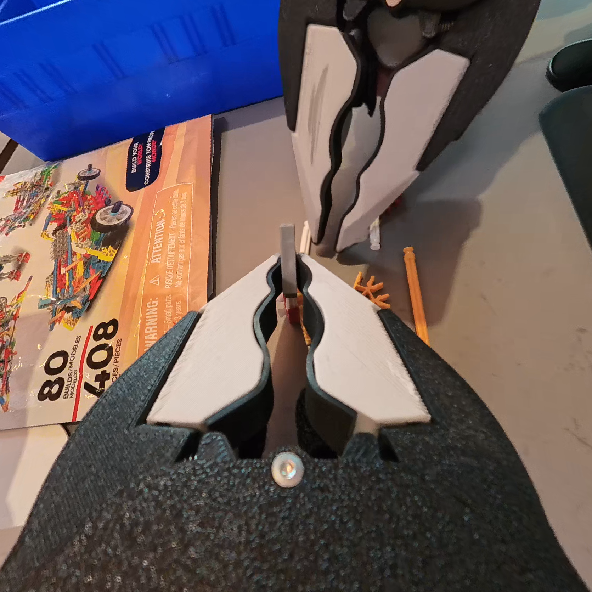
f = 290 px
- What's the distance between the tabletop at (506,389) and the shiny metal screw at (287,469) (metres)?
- about 0.139m
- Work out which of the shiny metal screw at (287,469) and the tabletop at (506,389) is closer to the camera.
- the shiny metal screw
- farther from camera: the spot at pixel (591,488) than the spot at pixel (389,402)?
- yes
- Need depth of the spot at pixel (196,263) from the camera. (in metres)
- about 0.191m
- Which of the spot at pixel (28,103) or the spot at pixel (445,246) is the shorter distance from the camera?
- the spot at pixel (445,246)
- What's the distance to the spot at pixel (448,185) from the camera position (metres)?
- about 0.192m
